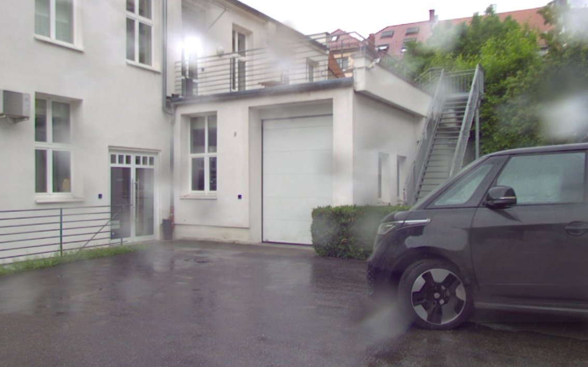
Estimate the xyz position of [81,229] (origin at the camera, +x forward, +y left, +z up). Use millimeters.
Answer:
(12088, 5181, -1096)

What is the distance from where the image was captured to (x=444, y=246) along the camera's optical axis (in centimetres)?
548

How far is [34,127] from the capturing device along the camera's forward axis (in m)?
10.9

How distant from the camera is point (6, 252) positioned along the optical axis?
10350 millimetres

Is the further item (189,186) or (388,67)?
(189,186)

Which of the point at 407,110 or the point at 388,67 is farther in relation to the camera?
the point at 407,110

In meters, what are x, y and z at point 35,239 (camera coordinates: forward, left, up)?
(10.96, 5.76, -1.22)

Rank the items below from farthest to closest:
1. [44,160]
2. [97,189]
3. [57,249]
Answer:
[44,160]
[97,189]
[57,249]

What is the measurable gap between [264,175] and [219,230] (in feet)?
6.42

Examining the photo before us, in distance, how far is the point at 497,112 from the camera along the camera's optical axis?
70.2 feet

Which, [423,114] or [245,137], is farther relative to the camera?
[423,114]

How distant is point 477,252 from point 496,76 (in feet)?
58.8

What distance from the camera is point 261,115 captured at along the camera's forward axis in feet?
46.9

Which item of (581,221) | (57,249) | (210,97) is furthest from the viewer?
(210,97)

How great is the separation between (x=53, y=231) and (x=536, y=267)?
9.98 metres

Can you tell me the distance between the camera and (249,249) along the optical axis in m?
12.8

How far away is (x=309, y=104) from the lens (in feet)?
44.2

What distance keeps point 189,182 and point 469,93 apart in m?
10.7

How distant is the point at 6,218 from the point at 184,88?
7.40 metres

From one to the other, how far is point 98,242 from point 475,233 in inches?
388

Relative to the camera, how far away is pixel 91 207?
487 inches

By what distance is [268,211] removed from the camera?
1432 cm

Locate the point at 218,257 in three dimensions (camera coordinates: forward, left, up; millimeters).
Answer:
(14219, 2115, -1990)
